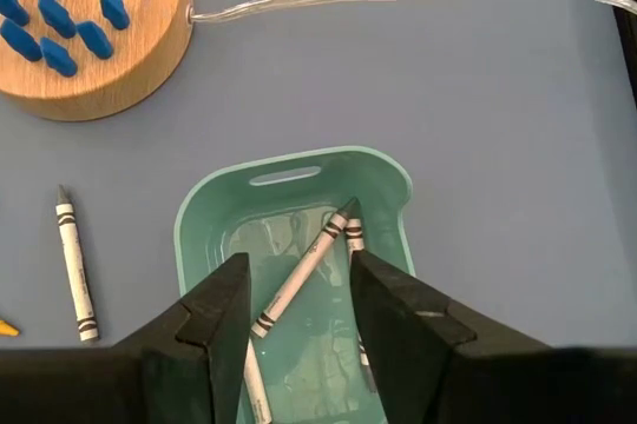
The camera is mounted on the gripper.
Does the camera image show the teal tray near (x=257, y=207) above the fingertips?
Yes.
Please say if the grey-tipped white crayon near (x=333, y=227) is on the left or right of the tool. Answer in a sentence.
To bring the tool in line with the grey-tipped white crayon near (x=333, y=227), nudge it right.
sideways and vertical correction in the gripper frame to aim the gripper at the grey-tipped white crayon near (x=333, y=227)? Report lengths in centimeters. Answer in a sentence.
To line the gripper up with the grey-tipped white crayon near (x=333, y=227) in its own frame, it should move 2.8 cm to the right and 2.8 cm down.
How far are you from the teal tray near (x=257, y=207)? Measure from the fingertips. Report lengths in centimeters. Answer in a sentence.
The gap between the jaw tips and the teal tray is about 11.2 cm.
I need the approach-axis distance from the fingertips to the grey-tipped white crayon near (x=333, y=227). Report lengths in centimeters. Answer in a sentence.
Along the tool axis, the grey-tipped white crayon near (x=333, y=227) sits beyond the tool tip by 10.2 cm.
